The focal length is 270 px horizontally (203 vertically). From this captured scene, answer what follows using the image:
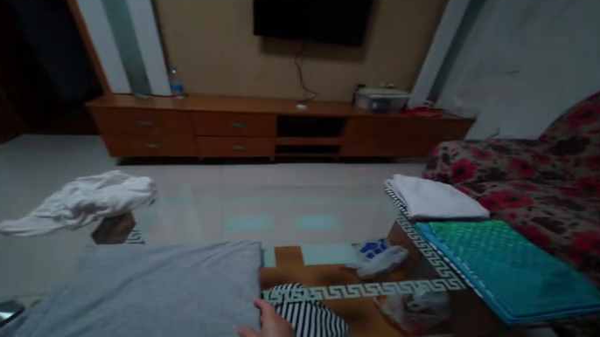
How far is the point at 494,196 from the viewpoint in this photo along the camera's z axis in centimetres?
101.3

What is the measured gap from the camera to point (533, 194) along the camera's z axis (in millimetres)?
1009

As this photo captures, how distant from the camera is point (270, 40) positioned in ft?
6.658

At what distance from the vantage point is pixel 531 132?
1.869 m

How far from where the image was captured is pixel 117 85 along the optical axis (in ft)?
6.499

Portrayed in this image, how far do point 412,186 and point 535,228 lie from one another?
462 mm

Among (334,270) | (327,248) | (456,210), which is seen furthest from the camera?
(334,270)

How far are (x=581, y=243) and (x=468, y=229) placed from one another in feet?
1.363

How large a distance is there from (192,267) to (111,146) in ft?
5.847

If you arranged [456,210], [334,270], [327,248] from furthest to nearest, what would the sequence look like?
[334,270]
[456,210]
[327,248]

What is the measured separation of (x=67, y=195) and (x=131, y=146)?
142.2 centimetres

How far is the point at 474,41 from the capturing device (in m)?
2.172

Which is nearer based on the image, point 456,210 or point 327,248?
point 327,248

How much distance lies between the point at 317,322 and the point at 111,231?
64.0 centimetres

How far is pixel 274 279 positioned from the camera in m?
0.803

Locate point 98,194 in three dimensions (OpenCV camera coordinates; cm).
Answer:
(-46.7, 8.5, 64.5)

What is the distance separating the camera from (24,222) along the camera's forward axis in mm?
573

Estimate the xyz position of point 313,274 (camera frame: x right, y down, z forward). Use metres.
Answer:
(0.045, 0.463, 0.828)

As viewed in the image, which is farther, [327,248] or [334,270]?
[334,270]

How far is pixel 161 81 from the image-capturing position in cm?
198.6

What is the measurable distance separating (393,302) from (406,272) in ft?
0.947

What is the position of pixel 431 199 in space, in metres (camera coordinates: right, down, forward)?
(0.375, 0.120, 0.760)
